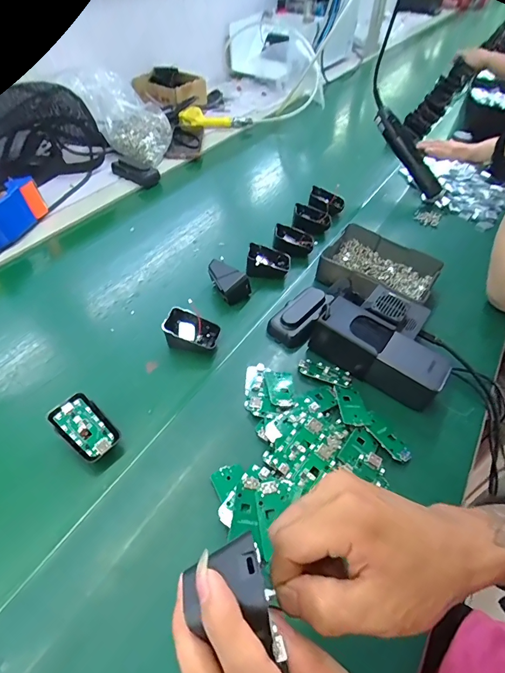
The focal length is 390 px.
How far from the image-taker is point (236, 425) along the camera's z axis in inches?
16.87

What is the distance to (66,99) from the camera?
75.5cm

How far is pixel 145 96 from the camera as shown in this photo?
98.6 cm

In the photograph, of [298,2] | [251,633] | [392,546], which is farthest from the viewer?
[298,2]

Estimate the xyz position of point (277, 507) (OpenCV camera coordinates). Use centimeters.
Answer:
(2.2, 15.6, 35.3)

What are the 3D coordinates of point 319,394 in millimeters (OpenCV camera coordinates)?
(79, 68, 453)

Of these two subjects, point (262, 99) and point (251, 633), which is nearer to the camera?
point (251, 633)

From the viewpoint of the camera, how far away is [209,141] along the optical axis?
3.354ft

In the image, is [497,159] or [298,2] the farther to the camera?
[298,2]

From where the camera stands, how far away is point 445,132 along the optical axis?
119.7 cm

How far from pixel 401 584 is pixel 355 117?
1693 millimetres

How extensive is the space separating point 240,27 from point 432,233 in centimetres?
102.5

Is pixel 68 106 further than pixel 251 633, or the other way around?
pixel 68 106

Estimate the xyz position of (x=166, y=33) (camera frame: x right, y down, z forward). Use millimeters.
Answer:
(-269, -953, 1216)

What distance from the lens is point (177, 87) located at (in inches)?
39.71

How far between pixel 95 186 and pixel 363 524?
814 millimetres

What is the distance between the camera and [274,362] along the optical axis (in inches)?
19.18

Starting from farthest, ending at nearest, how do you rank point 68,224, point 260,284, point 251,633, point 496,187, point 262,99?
point 262,99, point 496,187, point 68,224, point 260,284, point 251,633

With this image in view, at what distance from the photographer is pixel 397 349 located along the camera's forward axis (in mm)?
451

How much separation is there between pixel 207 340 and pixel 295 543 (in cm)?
33.0

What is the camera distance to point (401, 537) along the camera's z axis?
0.651 feet

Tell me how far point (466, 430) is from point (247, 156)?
904 mm

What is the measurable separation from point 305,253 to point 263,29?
114.0 cm
